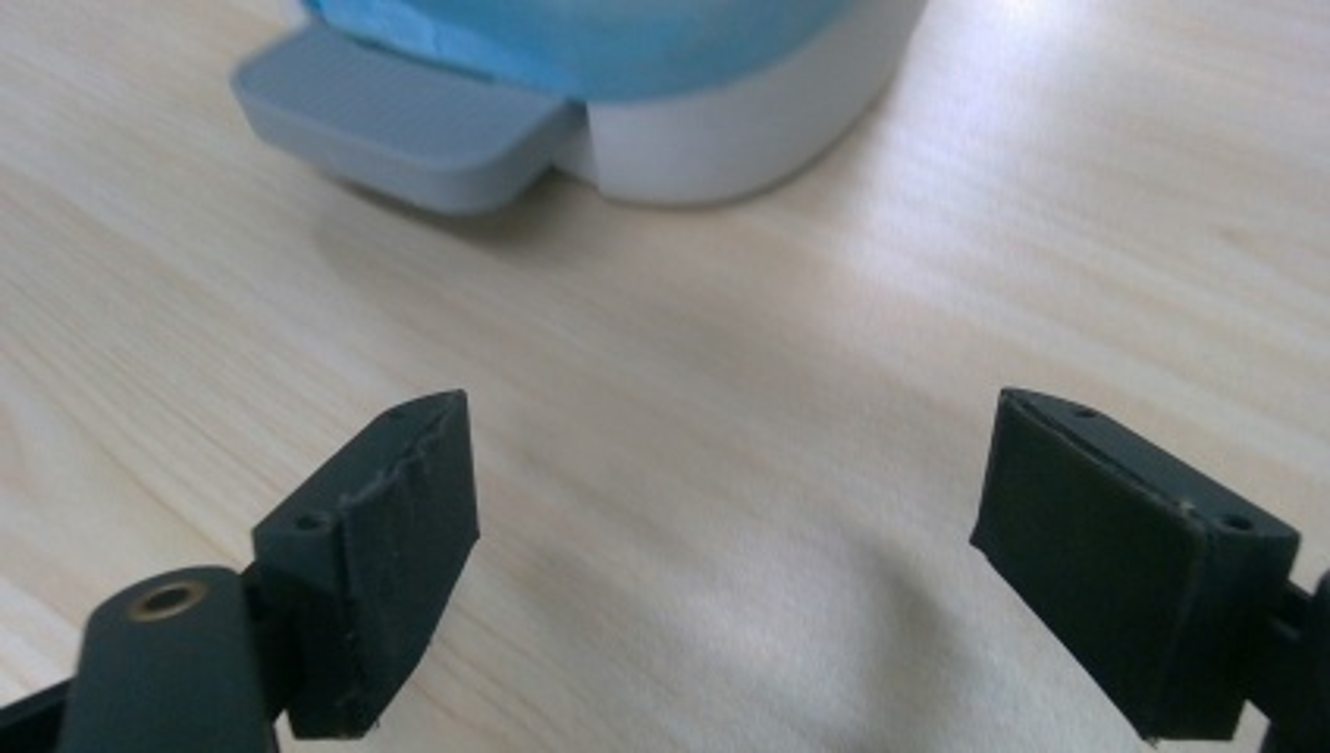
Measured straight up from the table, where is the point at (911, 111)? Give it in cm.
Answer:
0.0 cm
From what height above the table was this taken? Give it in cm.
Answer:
11.9 cm
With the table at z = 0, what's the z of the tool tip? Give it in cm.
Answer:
2.0 cm
